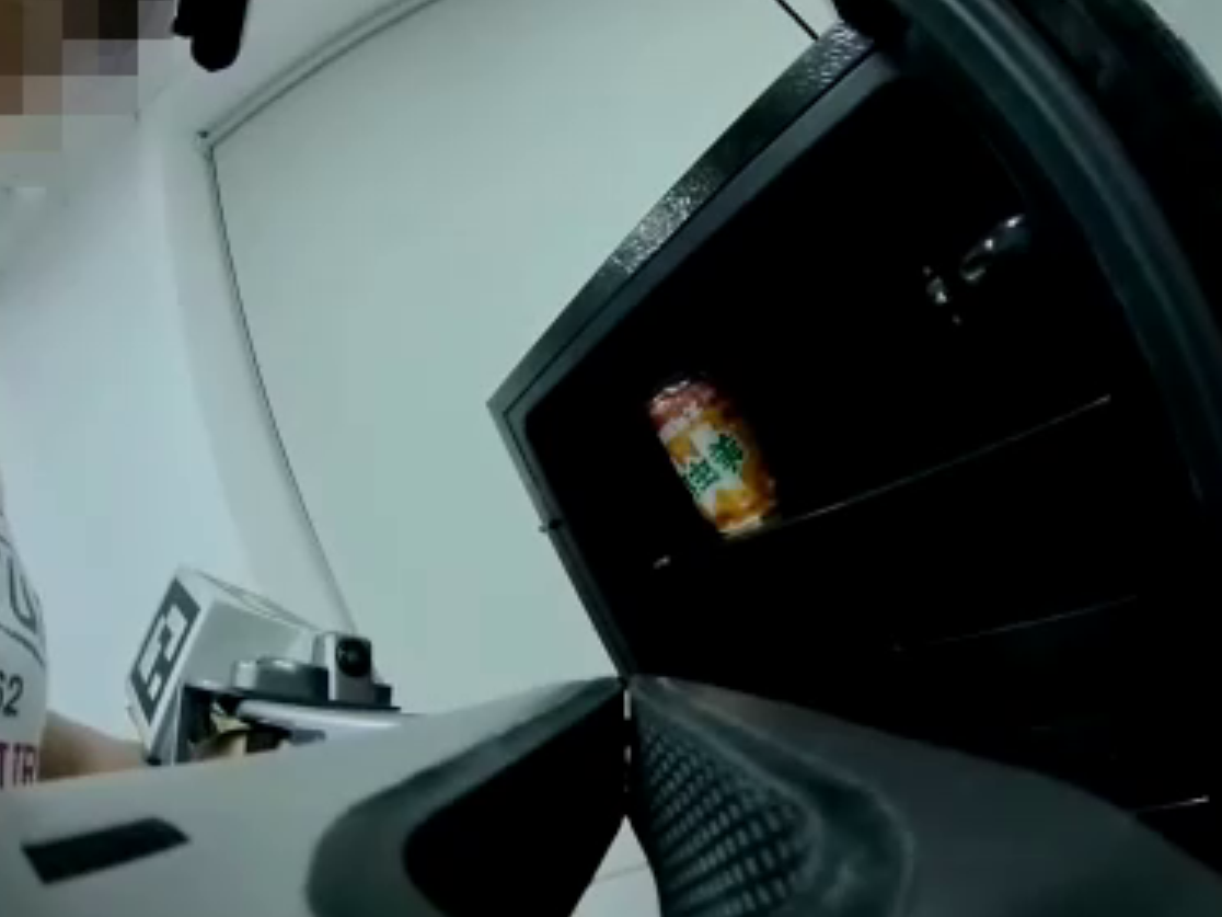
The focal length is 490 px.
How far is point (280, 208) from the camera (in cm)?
110.6
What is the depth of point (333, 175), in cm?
110.0
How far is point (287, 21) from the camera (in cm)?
103.1
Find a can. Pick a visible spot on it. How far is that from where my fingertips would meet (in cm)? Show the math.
Where the fingertips would meet: pixel (608, 649), depth ≈ 10.7 cm
Can: pixel (714, 455), depth ≈ 32.2 cm
Forward = object depth − fingertip depth = 32.2 − 10.7 = 21.5 cm
Right of the fingertips ≈ 5.6 cm
Down from the fingertips ≈ -2.7 cm
Total distance = √(forward² + right² + down²) = √(21.5² + 5.6² + (-2.7)²) = 22.4 cm
